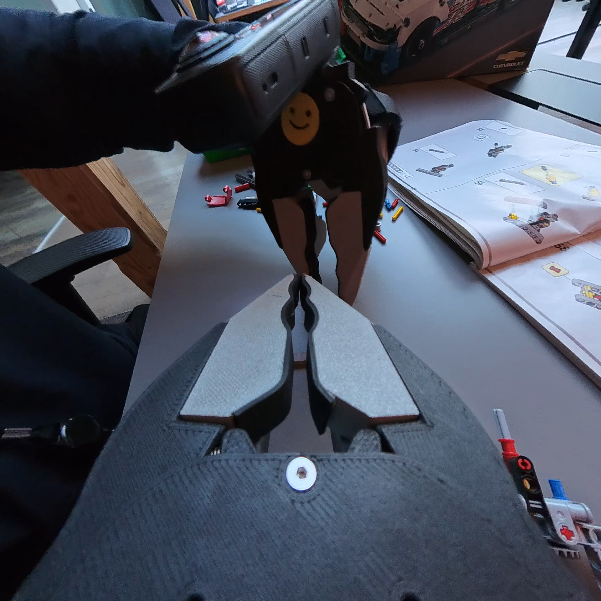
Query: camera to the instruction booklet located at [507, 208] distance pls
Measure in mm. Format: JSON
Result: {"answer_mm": 237}
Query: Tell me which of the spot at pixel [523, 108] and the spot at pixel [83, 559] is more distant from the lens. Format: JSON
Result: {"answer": "spot at pixel [523, 108]"}
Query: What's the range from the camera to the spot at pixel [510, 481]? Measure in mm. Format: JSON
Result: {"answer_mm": 52}
